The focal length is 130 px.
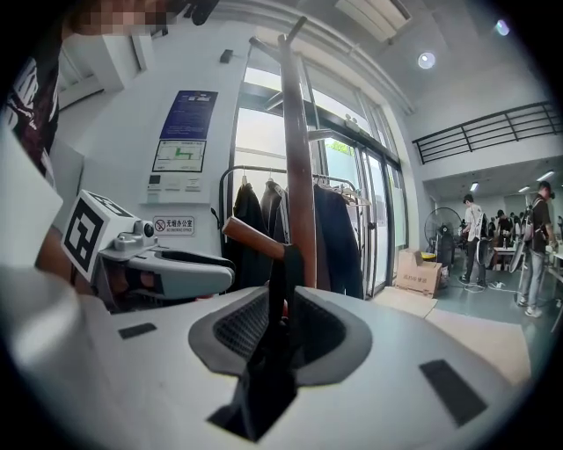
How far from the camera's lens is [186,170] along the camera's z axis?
605mm

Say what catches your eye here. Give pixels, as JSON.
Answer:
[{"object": "peg", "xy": [252, 239]}, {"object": "strap", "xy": [283, 282]}]

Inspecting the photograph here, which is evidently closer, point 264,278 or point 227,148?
point 264,278

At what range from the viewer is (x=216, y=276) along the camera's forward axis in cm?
11.6

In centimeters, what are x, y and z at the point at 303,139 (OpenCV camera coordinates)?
(3.1, -11.7, 16.4)

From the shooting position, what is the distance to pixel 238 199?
29.80 inches

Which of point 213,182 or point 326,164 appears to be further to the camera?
point 326,164

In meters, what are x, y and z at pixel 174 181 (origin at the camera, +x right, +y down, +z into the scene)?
(-0.573, -0.227, 0.582)

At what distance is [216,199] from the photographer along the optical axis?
2.195 ft

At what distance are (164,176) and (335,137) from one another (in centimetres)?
192.6

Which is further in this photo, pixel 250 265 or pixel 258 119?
pixel 258 119

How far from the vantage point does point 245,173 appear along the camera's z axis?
75.0 centimetres

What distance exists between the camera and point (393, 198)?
2.143 metres

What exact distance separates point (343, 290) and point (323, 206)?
47.3cm

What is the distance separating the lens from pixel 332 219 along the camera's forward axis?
2.148 ft

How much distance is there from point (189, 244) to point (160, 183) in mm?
374

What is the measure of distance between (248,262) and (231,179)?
48.5 cm

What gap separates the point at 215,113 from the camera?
0.667 meters
